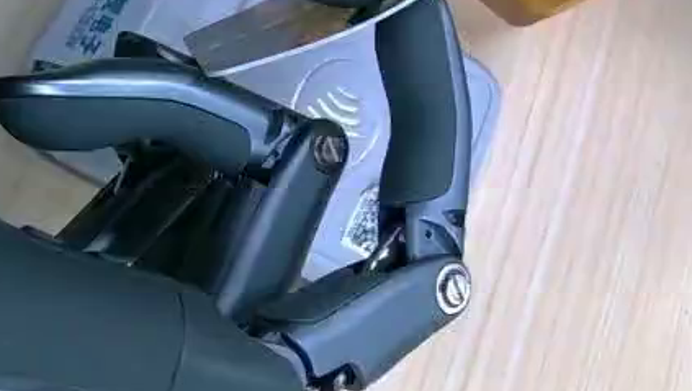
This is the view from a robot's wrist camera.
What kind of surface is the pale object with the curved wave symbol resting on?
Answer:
It is resting on a light wood-grain surface.
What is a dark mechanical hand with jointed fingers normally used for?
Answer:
Grasping
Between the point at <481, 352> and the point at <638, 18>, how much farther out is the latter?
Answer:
About 0.049 metres.
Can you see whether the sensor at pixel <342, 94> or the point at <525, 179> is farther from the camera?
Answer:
The point at <525, 179>.
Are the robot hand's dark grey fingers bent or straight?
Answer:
Bent
